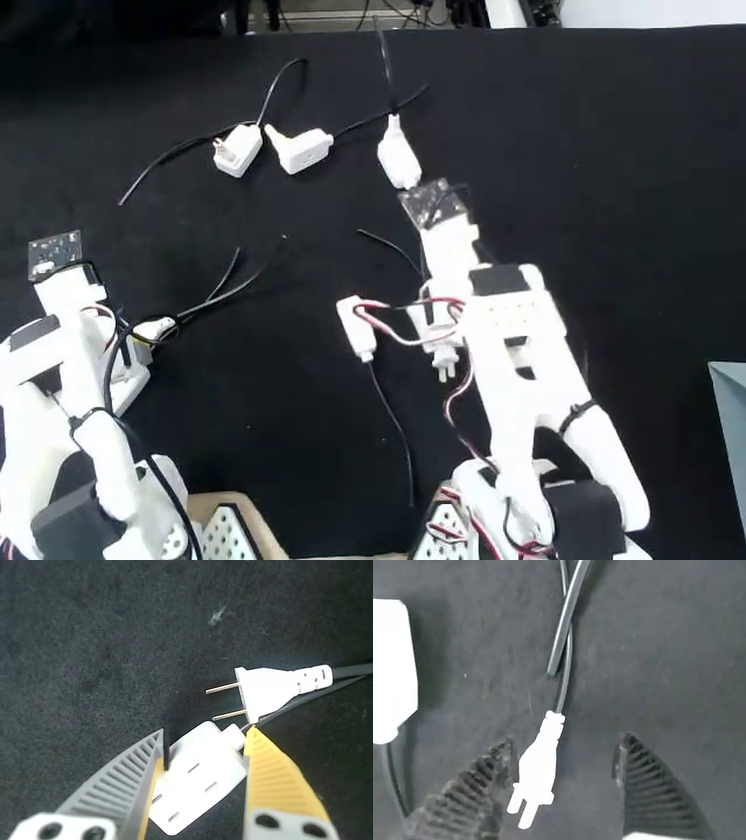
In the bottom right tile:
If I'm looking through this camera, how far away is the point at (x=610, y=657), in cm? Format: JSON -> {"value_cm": 15}
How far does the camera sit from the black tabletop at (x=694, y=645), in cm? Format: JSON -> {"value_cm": 16}
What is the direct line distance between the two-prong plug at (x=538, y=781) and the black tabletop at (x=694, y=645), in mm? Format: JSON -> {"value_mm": 97}
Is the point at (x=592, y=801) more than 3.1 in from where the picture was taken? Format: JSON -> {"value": true}
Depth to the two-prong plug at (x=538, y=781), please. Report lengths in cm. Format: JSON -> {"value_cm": 16}
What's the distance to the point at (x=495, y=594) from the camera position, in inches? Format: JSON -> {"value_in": 6}
